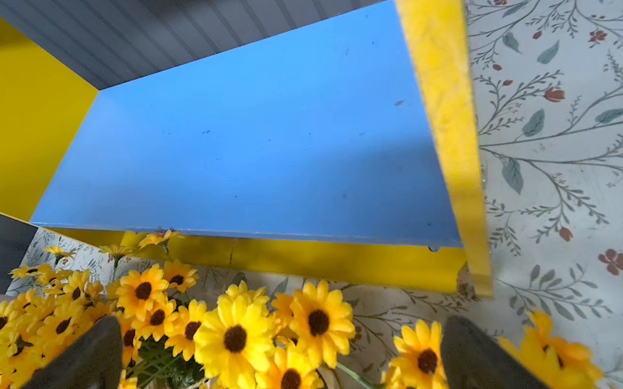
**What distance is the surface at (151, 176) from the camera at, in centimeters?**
32.8 centimeters

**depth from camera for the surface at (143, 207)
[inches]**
12.3 inches

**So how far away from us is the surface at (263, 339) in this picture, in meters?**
0.174 meters

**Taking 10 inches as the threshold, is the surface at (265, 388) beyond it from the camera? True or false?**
false

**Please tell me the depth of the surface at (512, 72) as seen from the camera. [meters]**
0.363 meters

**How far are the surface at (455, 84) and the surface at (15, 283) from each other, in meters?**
0.818 meters

